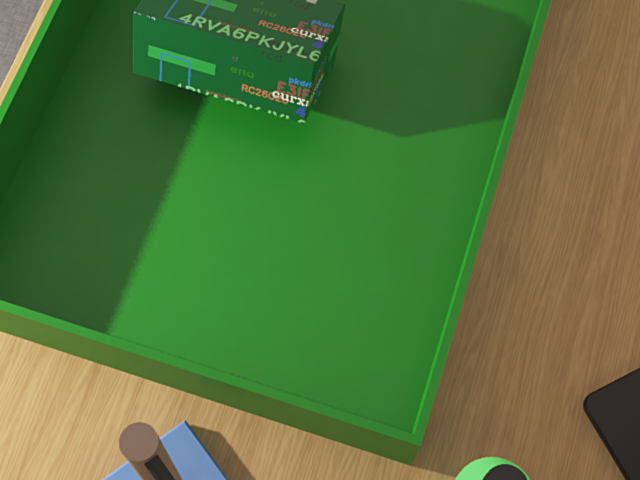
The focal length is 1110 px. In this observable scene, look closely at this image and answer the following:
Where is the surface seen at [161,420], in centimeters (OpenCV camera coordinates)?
(-12.5, 14.3, 87.7)

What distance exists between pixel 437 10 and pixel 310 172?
0.667ft

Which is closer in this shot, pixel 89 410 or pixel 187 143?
pixel 89 410

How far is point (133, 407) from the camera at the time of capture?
88.0 cm

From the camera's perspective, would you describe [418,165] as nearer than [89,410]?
No

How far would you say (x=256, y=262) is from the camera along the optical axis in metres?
0.925

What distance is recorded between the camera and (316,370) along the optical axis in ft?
2.924

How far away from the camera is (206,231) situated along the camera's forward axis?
93.5cm

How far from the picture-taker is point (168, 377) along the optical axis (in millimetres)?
857

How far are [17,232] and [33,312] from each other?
0.125 meters

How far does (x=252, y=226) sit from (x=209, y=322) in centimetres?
9.2

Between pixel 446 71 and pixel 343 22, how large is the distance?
0.105 m

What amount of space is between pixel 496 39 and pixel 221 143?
0.270 metres

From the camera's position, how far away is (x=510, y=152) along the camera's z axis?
38.25 inches

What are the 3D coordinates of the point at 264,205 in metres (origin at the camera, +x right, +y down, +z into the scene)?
(-0.047, -0.029, 0.945)

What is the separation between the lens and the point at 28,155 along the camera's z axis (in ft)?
3.148

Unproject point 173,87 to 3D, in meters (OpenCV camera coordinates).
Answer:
(-0.130, -0.136, 0.987)

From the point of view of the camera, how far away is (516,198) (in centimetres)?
95.5

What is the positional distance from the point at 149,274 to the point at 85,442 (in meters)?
0.146

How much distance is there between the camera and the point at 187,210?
94.2cm
